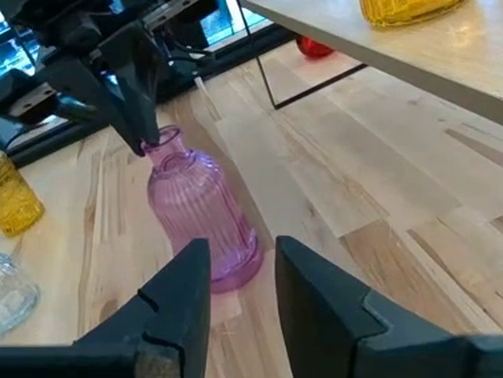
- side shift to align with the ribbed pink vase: Left by 0.018 metres
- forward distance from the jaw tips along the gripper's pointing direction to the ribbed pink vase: 0.165 metres
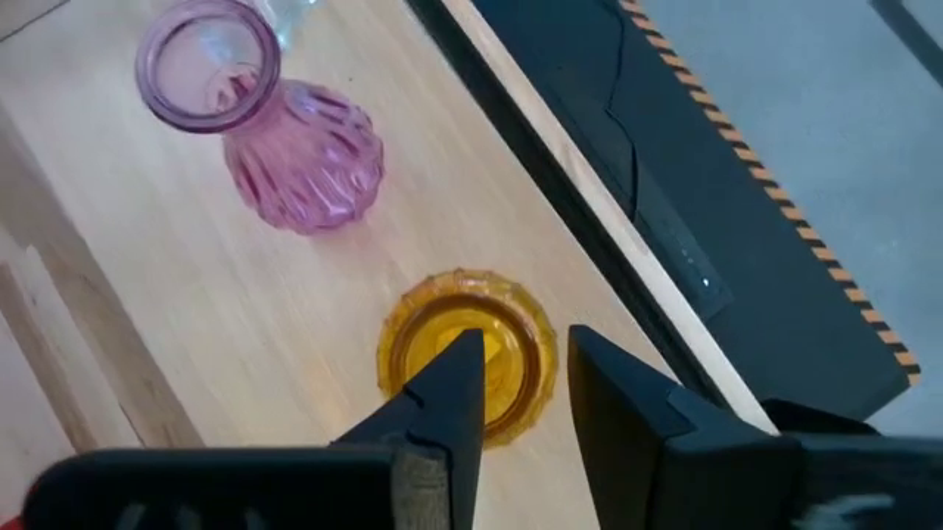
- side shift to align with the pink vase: Left by 0.072 metres
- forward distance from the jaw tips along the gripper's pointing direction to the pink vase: 0.073 metres
